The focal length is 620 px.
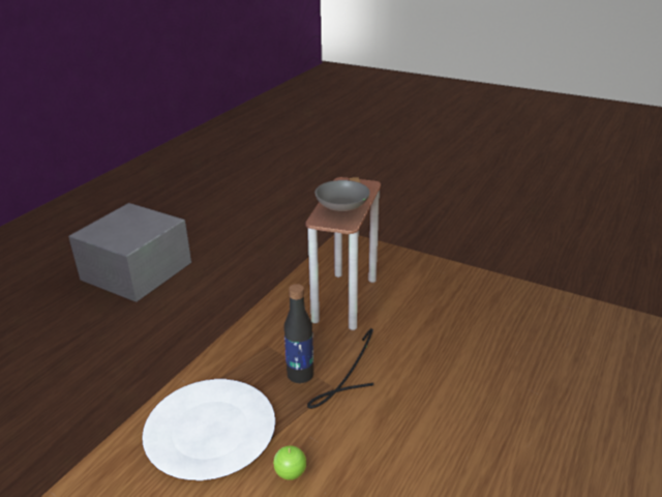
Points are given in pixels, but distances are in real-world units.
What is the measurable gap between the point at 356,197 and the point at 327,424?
52.7 cm

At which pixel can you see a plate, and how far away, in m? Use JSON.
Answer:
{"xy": [208, 429], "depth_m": 1.232}

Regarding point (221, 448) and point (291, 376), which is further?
point (291, 376)

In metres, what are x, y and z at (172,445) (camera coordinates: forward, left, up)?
(1.195, 0.308, -0.382)

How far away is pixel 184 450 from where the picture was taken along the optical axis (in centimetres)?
118.6

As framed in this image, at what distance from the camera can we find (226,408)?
4.196ft

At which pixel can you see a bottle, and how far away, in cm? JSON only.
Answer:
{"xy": [298, 338], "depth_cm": 127.9}

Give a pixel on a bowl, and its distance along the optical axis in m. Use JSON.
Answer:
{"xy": [342, 195], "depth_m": 1.478}

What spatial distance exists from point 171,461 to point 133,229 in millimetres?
1751

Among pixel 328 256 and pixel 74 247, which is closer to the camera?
pixel 328 256

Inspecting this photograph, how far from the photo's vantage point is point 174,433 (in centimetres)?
122.3

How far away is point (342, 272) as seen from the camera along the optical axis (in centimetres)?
171.7

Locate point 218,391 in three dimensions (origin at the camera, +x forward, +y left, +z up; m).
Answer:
(1.311, 0.238, -0.304)

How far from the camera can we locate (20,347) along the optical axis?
95.42 inches

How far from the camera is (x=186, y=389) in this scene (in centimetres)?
131.3

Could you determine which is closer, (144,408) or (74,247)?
(144,408)

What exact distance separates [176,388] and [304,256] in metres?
1.674

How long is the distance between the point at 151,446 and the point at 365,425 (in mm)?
420

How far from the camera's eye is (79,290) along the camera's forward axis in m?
2.753

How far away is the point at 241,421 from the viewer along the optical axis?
1247mm
